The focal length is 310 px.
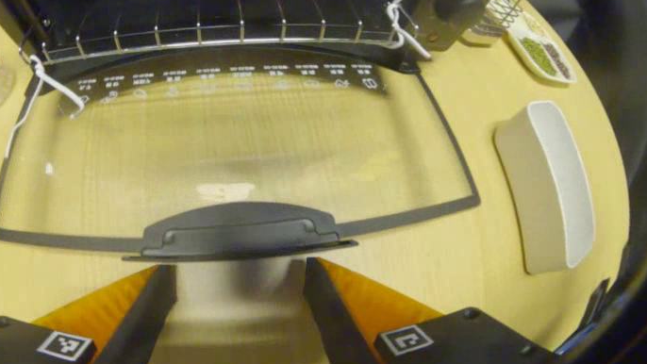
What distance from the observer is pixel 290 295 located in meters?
0.166

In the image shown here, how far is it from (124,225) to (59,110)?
0.373ft

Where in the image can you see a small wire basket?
(499,15)

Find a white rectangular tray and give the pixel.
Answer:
(546,185)

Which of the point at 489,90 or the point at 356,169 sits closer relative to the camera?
the point at 356,169

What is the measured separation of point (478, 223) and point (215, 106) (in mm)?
223

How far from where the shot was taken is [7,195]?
0.121 metres

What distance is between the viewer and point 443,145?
22.6 cm

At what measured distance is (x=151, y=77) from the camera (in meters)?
0.177

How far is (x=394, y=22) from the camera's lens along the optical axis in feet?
0.570

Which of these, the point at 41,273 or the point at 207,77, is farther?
the point at 207,77

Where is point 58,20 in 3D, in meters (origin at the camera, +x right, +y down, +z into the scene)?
(-0.168, -0.118, 0.111)

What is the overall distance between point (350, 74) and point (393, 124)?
5.5cm

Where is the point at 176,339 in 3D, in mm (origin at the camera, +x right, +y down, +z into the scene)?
(-73, 108, 139)

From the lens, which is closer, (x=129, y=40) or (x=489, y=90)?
(x=129, y=40)

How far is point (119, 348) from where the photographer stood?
2.68 inches

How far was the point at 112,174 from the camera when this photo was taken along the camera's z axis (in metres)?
0.152

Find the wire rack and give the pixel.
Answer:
(211, 24)

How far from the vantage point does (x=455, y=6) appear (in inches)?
6.31

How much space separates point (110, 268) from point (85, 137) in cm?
10.2
